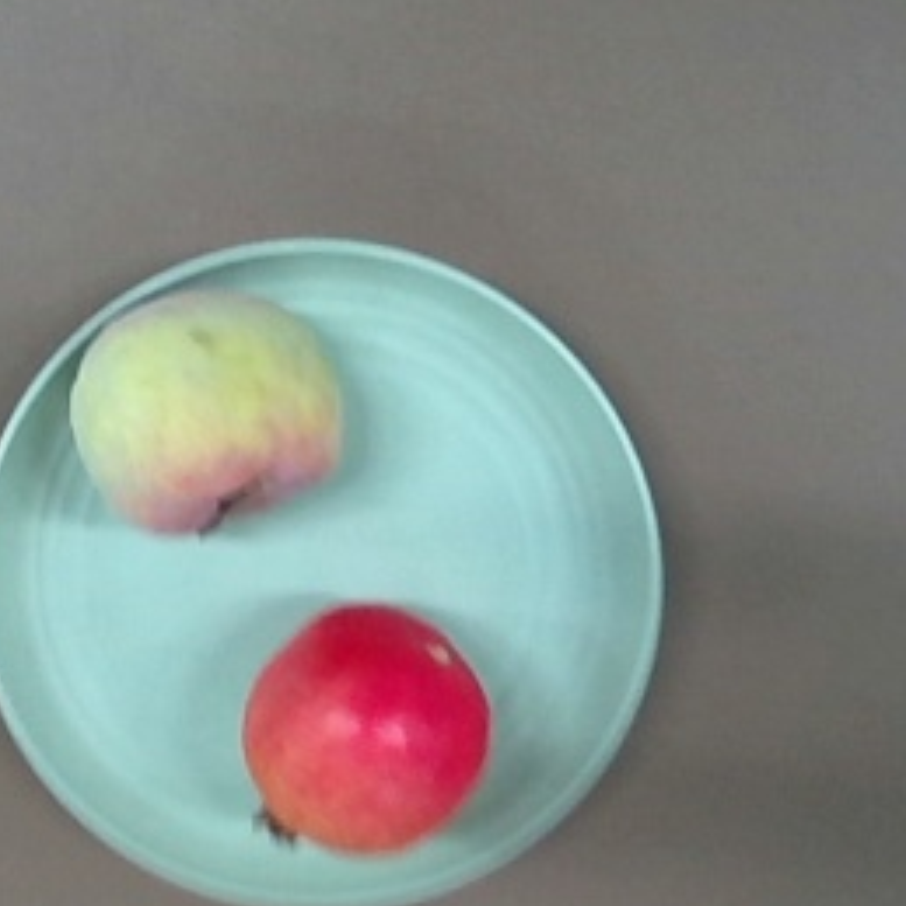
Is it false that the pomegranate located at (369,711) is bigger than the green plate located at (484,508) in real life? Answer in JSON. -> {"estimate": "yes"}
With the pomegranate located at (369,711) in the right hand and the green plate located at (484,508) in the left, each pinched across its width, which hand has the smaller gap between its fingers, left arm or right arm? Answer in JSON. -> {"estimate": "right arm"}
